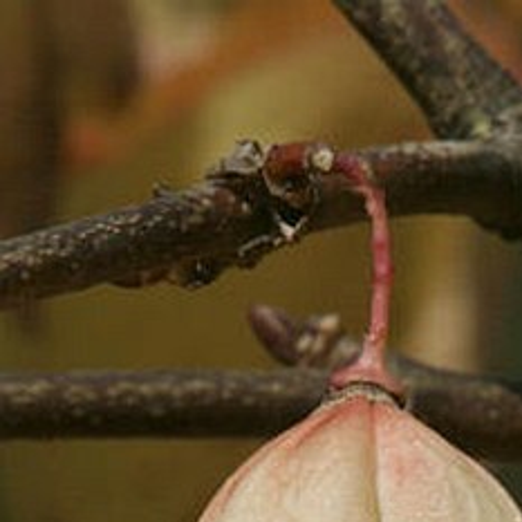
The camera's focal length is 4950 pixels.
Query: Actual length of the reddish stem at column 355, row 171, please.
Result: 14 millimetres
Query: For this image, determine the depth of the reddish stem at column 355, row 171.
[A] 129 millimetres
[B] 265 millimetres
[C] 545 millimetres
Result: B
